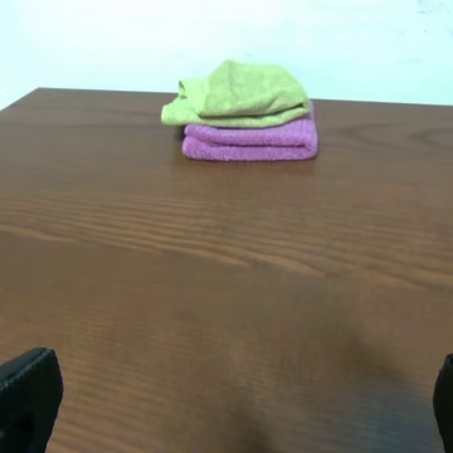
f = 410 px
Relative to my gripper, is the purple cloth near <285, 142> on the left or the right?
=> Right
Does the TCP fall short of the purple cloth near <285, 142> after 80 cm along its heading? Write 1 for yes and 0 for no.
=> 0
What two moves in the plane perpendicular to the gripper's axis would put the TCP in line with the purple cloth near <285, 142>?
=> 4.4 cm right, then 4.0 cm down
